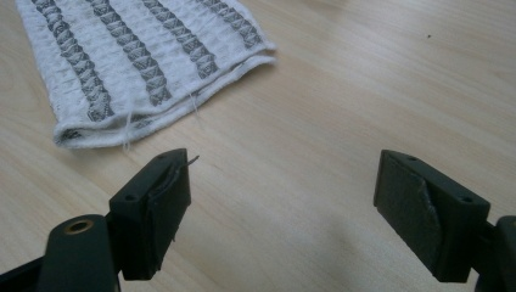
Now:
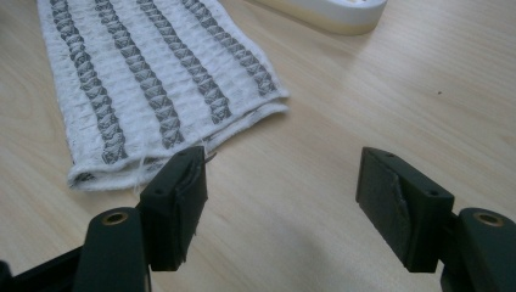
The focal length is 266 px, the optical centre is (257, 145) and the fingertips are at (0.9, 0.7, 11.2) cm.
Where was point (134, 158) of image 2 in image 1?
[121, 115]
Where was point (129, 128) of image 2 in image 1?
[114, 89]
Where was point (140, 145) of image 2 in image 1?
[127, 103]
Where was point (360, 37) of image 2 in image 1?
out of view
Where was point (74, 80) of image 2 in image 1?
[54, 49]
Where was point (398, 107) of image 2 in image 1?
[388, 53]
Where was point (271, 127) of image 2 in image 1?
[260, 79]
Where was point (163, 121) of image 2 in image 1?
[149, 80]
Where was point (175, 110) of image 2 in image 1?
[161, 69]
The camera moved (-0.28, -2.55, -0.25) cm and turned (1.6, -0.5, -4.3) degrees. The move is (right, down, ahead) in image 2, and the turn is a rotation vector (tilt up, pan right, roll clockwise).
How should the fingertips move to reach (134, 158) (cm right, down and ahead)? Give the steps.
Same point in image 1: (121, 115)
Lens distortion: small
Corrected for the turn = (121, 115) rotated by (-1.6, 0.5, 4.3) degrees = (127, 113)
Parallax in y = 113 - 158 = -45 px
Pixels from centre = 113 - 145 = -32 px
Depth = (focal length · move down - pixels from centre · move ahead) / parallax = (266 · (-2.55) - (-32) · (-0.25)) / (-45) = (-678.3 - 8) / (-45) = -686.3 / (-45) = 15.3 cm
Right of the camera = (x - centre x) · depth / focal length = (134 - 257) · 15.3 / 266 = -7.1 cm
Down from the camera = (y - centre y) · depth / focal length = (158 - 145) · 15.3 / 266 = 0.7 cm
Offset = (right, down, depth) - fingertips = (-7.1, 0.7, 15.3) - (0.9, 0.7, 11.2) = (-8.0, 0.0, 4.1) cm
Between the fingers? no
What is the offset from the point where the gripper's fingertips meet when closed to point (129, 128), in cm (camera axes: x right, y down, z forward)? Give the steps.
Same point in image 1: (114, 89)
Lens distortion: small
Corrected for the turn = (114, 89) rotated by (-1.6, 0.5, 4.3) degrees = (122, 87)
Parallax in y = 87 - 128 = -41 px
Pixels from centre = 87 - 145 = -58 px
Depth = (focal length · move down - pixels from centre · move ahead) / parallax = (266 · (-2.55) - (-58) · (-0.25)) / (-41) = (-678.3 - 14.5) / (-41) = -692.8 / (-41) = 16.9 cm
Right of the camera = (x - centre x) · depth / focal length = (129 - 257) · 16.9 / 266 = -8.1 cm
Down from the camera = (y - centre y) · depth / focal length = (128 - 145) · 16.9 / 266 = -1.1 cm
Offset = (right, down, depth) - fingertips = (-8.1, -1.1, 16.9) - (0.9, 0.7, 11.2) = (-9.0, -1.8, 5.7) cm
Between the fingers? no
